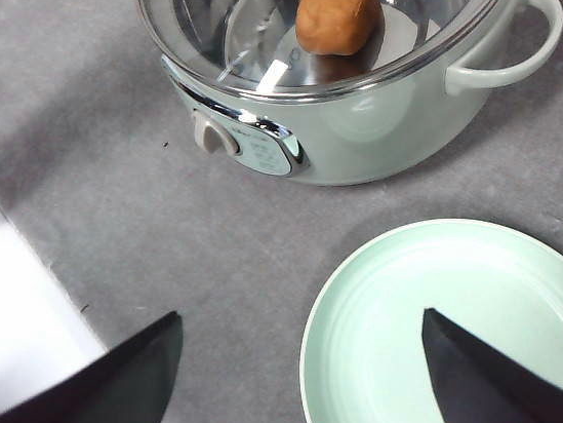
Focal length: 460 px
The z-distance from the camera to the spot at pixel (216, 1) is 38.0 centimetres.
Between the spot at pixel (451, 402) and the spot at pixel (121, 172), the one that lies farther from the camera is the spot at pixel (121, 172).
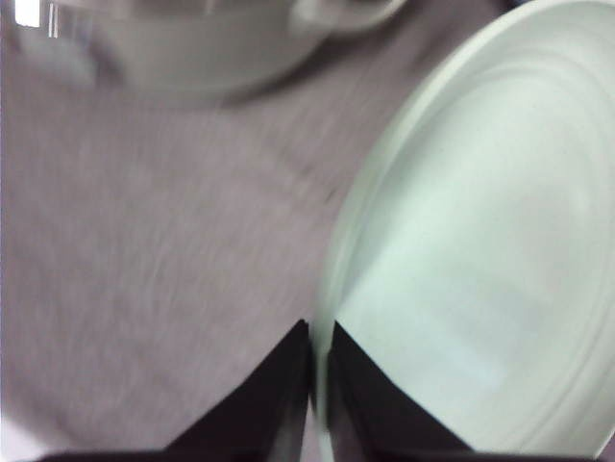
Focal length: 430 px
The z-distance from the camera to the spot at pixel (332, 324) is 11.0 centimetres.
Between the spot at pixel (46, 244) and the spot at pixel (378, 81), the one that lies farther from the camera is the spot at pixel (378, 81).
